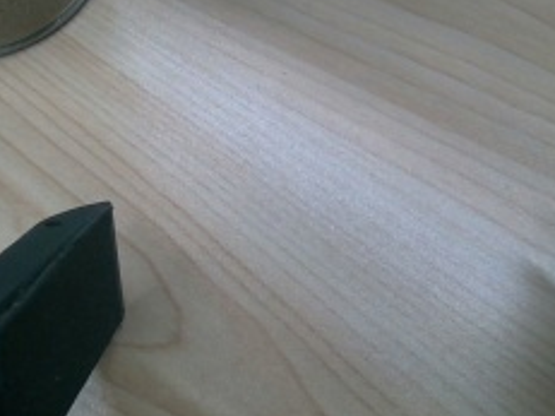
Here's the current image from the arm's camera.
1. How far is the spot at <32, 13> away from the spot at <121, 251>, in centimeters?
6.0
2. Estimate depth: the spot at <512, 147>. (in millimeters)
107
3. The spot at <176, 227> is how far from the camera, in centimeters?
10.1
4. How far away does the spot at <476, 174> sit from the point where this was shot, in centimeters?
10.4
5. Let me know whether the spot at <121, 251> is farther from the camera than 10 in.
no
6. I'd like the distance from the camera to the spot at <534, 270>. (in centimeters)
9.5
